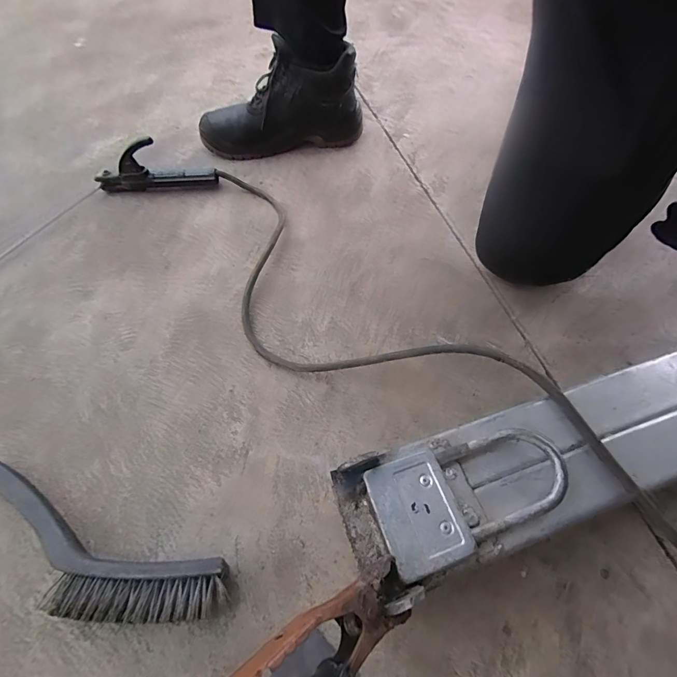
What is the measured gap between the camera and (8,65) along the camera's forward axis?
0.80 metres

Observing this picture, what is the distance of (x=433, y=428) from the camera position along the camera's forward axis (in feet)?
1.32

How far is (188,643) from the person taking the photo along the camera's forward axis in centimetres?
30.2

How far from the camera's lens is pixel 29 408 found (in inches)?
16.02

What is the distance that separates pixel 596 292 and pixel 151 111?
0.89 meters

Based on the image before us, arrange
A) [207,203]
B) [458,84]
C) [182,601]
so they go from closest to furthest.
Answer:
[182,601], [207,203], [458,84]

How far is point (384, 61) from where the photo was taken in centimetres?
85.0

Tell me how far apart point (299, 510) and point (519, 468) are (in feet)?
0.69

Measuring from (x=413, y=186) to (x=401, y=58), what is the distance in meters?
0.48

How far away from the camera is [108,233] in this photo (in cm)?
55.1

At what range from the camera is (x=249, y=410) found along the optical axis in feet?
1.34

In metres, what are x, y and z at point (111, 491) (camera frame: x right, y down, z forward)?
(-0.234, 0.158, 0.364)

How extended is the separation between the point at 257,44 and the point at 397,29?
38.0 cm

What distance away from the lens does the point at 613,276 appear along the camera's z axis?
51.1 centimetres

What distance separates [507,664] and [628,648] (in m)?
0.10

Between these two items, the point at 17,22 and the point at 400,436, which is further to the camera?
the point at 17,22

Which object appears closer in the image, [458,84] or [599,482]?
[599,482]

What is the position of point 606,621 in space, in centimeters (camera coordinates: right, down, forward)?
(23.4, 24.7, 30.8)

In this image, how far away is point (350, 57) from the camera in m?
0.57

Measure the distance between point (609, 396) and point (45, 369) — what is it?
622mm

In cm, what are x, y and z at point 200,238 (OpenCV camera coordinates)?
(-21.4, -15.5, 54.8)

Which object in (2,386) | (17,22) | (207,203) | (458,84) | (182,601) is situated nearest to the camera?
(182,601)

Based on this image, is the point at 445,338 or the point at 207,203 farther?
the point at 207,203
